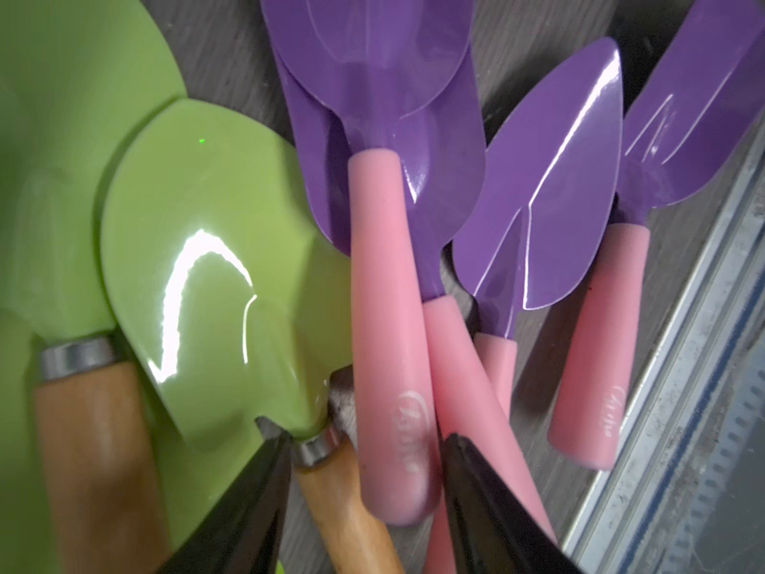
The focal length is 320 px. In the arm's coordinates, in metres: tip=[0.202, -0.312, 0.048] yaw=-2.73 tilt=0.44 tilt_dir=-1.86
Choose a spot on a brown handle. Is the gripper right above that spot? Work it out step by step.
Brown handle: pixel (341, 498)
Going straight down, the gripper lands at: (360, 457)
Offset right in the image ~ -0.003 m
Offset up in the image ~ -0.021 m
Image right, in the arm's axes = (cos(yaw), sin(yaw)) = (cos(-2.73), sin(-2.73)) = (-0.916, -0.400)
Image up, in the arm's axes = (-sin(yaw), cos(yaw)) = (0.400, -0.916)
Move = offset right * image right + offset up * image up = -0.003 * (-0.916, -0.400) + (-0.021) * (0.400, -0.916) = (-0.006, 0.020) m
Target = tip + move = (0.202, -0.312) + (-0.006, 0.020) = (0.196, -0.292) m
Distance to move = sqrt((-0.006)**2 + 0.020**2) = 0.021 m
Lined up (within 0.02 m)? 0.021 >= 0.02, so no
